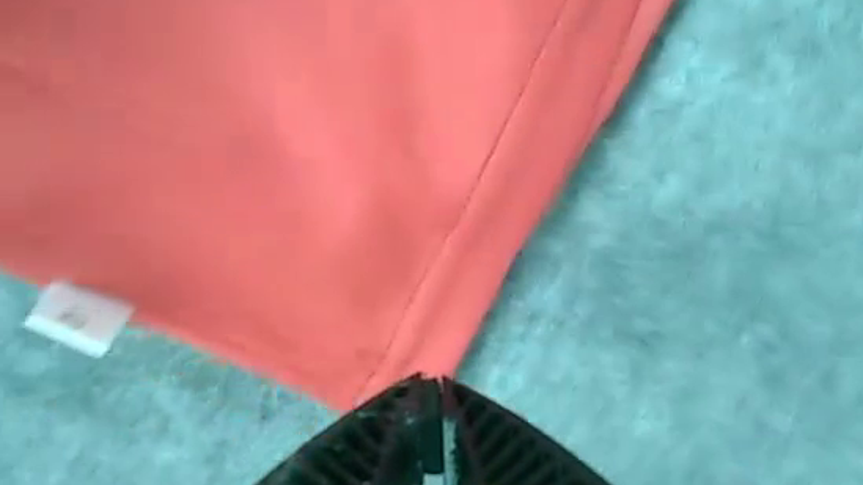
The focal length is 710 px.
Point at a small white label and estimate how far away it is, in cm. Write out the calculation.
Position in the image: (76, 317)
Edge pixels: (38, 300), (116, 334)
Size in pixels = √((116 − 38)² + (334 − 300)²) = 85 px
Real size ≈ 1.8 cm
Depth = focal length × real size / size in pixels = 710 × 1.8 / 85 = 15.0 cm
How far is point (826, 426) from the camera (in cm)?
20.8
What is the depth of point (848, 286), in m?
0.20
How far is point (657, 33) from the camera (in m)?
0.17
